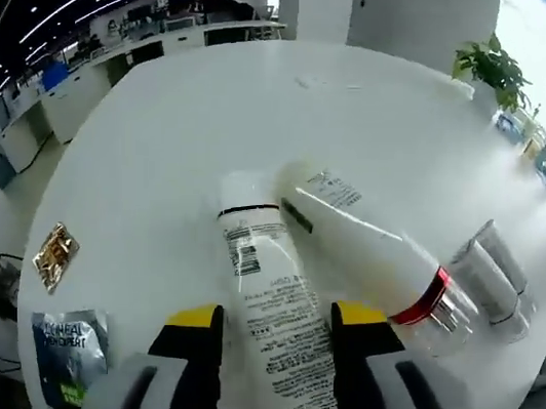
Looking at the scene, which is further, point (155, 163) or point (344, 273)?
point (155, 163)

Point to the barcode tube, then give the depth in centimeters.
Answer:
[268,301], 9.8 centimeters

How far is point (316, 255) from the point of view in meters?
0.134

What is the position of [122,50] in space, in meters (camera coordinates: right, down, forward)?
(-1.511, -1.554, 1.352)

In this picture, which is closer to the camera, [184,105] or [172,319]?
[172,319]

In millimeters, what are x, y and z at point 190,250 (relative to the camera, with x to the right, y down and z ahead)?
(-58, 32, 142)

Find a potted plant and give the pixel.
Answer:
(495, 66)

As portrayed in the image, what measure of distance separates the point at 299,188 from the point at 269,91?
0.242 m

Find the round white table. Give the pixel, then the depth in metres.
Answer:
(171,122), 0.253 metres

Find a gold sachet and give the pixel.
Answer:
[54,253]

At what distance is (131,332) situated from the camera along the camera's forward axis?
4.00 inches

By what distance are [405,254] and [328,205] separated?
5.4 centimetres

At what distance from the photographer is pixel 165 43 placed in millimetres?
1358

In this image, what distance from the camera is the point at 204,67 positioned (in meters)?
0.423

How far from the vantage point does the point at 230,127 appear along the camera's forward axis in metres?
0.238

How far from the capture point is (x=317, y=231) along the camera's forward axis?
12.5cm

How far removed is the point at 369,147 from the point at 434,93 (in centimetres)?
49.6

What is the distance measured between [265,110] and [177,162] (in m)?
0.136

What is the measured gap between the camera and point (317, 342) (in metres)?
0.085

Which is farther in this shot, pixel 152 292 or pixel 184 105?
pixel 184 105

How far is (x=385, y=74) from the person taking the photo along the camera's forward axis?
0.465m
